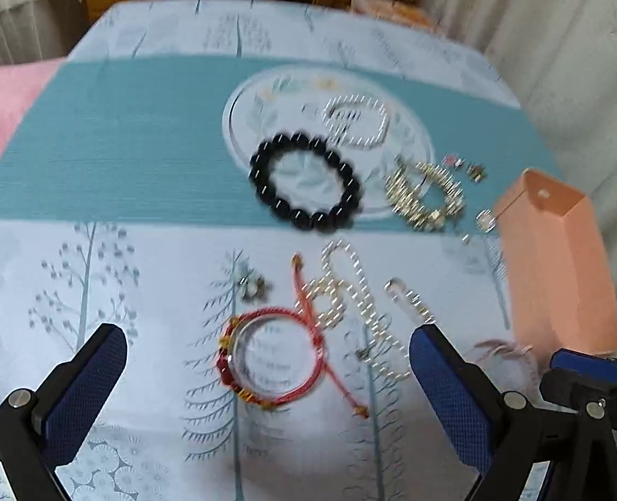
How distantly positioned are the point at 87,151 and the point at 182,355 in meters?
0.193

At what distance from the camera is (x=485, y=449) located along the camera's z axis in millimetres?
64

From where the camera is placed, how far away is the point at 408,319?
0.225 meters

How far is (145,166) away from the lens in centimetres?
23.8

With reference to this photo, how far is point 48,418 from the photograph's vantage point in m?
0.053

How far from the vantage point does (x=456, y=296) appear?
0.793 feet

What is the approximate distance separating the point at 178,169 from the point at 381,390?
8.57 inches

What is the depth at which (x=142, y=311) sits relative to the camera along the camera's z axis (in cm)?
19.0

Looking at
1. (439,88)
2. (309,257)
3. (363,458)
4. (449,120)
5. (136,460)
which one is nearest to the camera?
(136,460)

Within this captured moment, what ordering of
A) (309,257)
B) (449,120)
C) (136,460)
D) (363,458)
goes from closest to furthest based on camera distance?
(136,460), (363,458), (309,257), (449,120)

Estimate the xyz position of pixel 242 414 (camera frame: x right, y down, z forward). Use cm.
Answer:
(-3.6, 9.6, 17.6)

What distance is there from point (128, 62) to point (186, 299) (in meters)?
0.293

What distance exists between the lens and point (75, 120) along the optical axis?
0.247 meters

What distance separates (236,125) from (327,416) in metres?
0.241

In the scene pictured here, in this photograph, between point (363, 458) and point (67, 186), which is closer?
point (363, 458)

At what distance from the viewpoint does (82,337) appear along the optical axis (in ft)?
0.565

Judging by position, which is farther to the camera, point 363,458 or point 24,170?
point 24,170

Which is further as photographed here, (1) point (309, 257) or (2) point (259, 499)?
(1) point (309, 257)

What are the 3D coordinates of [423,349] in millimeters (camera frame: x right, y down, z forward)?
(39, 33, 106)

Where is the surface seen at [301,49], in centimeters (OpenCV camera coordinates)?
(-0.2, -24.4, 35.8)

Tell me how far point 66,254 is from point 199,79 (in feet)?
0.715

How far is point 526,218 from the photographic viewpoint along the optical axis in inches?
9.58

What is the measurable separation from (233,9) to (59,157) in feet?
1.121
